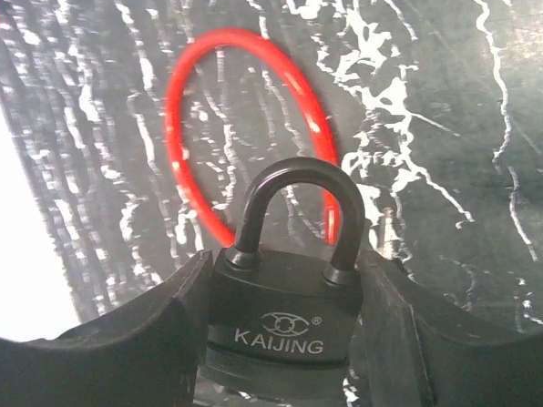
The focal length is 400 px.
| pixel column 281, row 152 depth beyond pixel column 328, row 379 | 16.6 cm. |
| Euclidean the black padlock seen at column 287, row 318–pixel column 220, row 127 | 23.7 cm. |
| depth at the black padlock seen at column 287, row 318 | 13.1 cm. |
